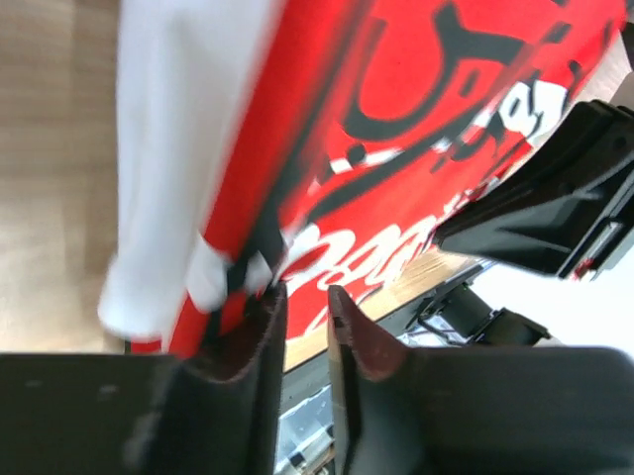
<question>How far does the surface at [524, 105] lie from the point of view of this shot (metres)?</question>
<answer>0.169m.</answer>
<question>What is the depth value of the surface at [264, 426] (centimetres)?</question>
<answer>7.8cm.</answer>
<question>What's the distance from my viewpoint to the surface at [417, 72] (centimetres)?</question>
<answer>10.6cm.</answer>
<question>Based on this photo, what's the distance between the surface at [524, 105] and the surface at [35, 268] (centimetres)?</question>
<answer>18.8cm.</answer>
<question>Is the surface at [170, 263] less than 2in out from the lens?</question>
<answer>No.</answer>
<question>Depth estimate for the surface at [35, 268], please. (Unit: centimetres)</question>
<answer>9.3cm.</answer>
